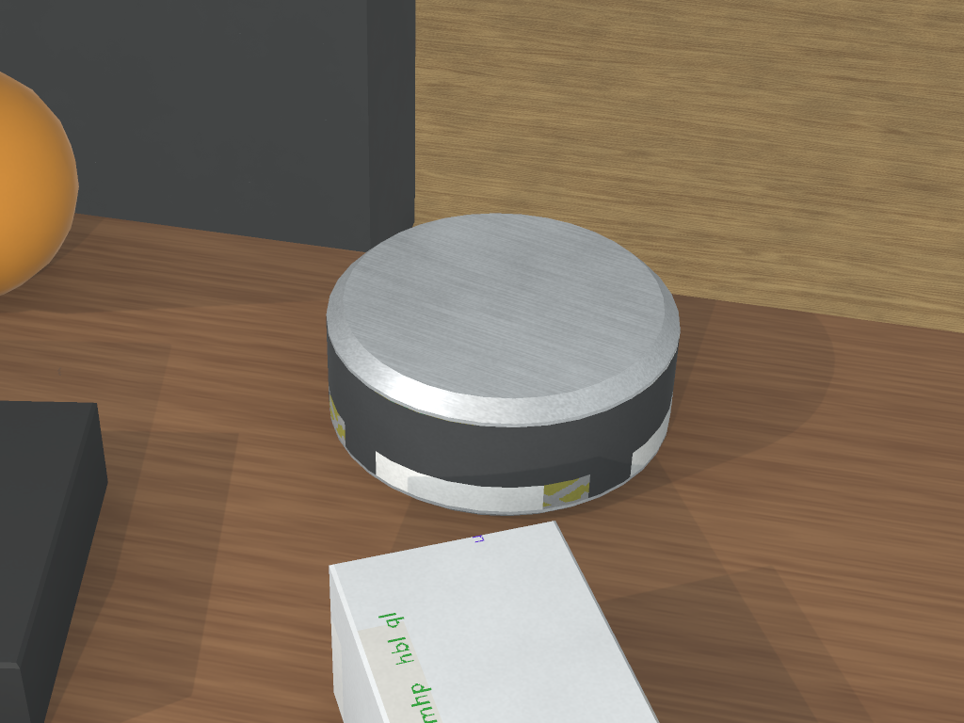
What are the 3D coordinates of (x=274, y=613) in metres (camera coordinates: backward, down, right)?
(-0.371, 0.055, -0.045)

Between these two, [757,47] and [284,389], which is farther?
[757,47]

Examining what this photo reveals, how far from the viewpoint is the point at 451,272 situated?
0.416 metres

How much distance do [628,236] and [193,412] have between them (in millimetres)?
1487

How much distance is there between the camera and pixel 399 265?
41.8cm

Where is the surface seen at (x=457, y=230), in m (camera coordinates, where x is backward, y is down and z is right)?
(-0.431, -0.033, -0.006)

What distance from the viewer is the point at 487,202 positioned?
1.935 meters

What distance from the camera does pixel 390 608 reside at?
32.0 centimetres

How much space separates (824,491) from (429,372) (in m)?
0.101

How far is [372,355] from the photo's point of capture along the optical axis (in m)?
0.388

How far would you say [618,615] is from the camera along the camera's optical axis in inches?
14.69

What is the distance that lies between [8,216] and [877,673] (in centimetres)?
23.8

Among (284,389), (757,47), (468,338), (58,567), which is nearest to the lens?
(58,567)

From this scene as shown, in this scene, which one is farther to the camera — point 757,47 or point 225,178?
point 757,47

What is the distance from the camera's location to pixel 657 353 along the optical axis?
1.293ft

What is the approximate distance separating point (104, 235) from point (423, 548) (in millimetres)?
197

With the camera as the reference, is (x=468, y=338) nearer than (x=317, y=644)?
No

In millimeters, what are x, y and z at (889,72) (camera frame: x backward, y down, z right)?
(-2217, -376, 531)

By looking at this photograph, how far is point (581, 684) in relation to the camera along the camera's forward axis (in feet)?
1.005

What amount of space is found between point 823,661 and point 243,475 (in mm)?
142

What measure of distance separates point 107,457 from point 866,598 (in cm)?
18.1

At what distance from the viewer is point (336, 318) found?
0.402 meters

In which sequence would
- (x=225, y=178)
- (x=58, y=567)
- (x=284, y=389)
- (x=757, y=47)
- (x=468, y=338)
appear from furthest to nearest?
(x=757, y=47), (x=225, y=178), (x=284, y=389), (x=468, y=338), (x=58, y=567)
